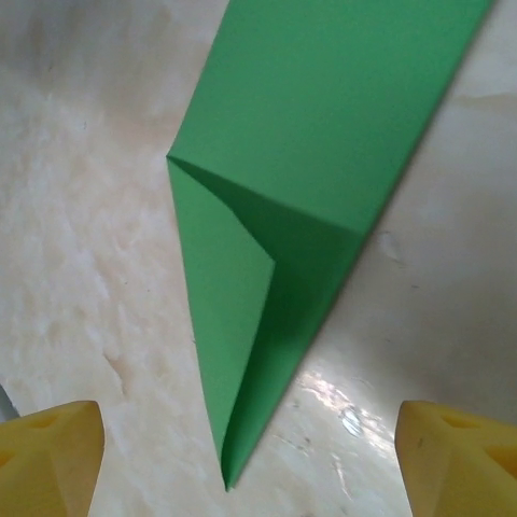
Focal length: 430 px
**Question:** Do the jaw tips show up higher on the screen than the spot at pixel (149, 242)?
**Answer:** No

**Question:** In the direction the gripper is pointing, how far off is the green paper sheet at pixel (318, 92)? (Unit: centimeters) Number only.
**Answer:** 8.3

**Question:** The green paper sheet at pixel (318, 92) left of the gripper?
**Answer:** No

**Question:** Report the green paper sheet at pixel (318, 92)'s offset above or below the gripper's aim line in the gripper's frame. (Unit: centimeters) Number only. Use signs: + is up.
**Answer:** 6.2

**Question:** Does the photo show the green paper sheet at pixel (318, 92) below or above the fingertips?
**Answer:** Above

